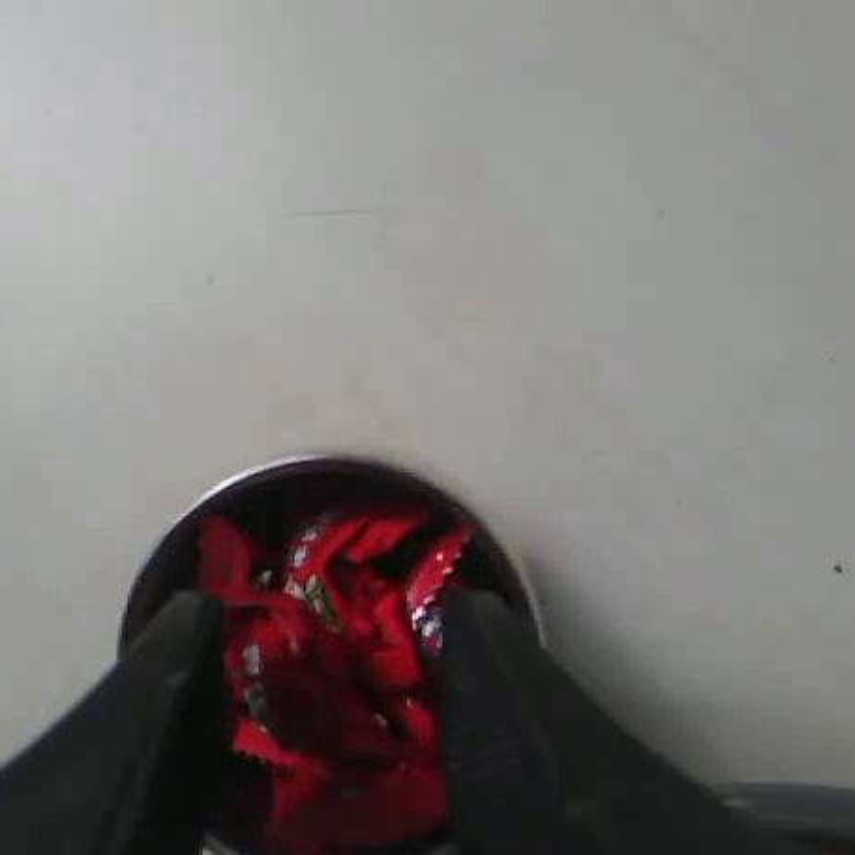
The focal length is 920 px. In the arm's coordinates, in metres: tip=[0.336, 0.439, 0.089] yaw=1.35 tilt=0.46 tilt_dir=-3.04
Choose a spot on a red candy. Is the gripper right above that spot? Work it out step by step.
Red candy: pixel (334, 717)
Where the gripper would land: (363, 617)
Error right in the image ~ -0.004 m
Error up in the image ~ -0.016 m
Image right, in the arm's axes = (cos(yaw), sin(yaw)) = (cos(1.35), sin(1.35)) = (0.219, 0.976)
Image up, in the arm's axes = (-sin(yaw), cos(yaw)) = (-0.976, 0.219)
Move = error right * image right + error up * image up = -0.004 * (0.219, 0.976) + (-0.016) * (-0.976, 0.219) = (0.015, -0.007) m
Goal = tip + move = (0.336, 0.439) + (0.015, -0.007) = (0.351, 0.432) m
Length of the move = sqrt(0.015**2 + (-0.007)**2) = 0.017 m
Lined up (within 0.02 m)? 0.017 < 0.02, so yes
